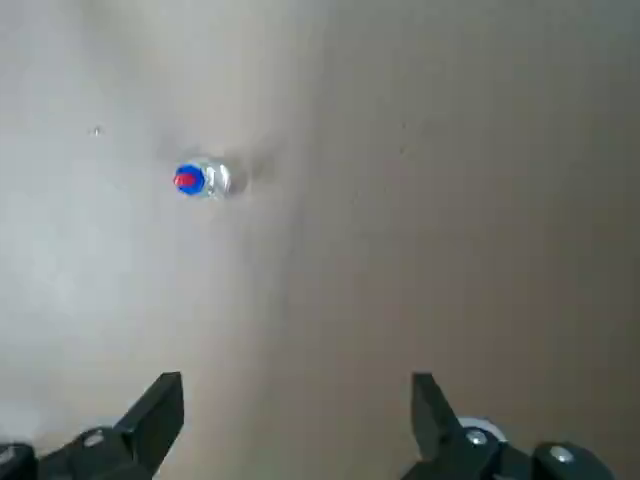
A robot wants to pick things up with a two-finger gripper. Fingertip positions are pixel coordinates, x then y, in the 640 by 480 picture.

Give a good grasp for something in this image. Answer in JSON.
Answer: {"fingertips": [[200, 203], [202, 157]]}

